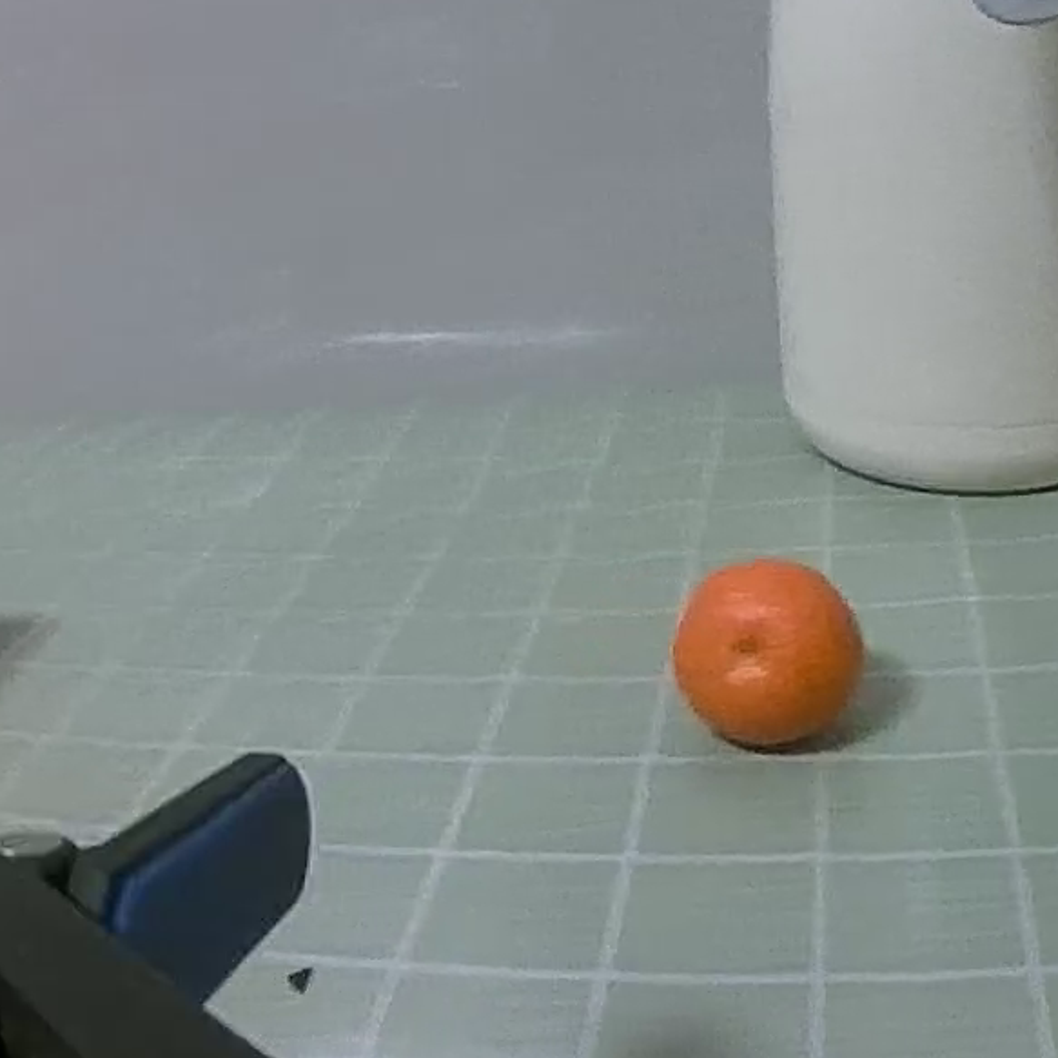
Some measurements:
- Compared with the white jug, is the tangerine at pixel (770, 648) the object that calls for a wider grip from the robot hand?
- No
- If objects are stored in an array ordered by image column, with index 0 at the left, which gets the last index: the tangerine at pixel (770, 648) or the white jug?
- The white jug
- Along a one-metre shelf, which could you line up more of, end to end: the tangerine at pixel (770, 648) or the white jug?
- The tangerine
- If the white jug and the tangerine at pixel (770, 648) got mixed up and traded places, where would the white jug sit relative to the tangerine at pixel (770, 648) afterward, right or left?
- Left
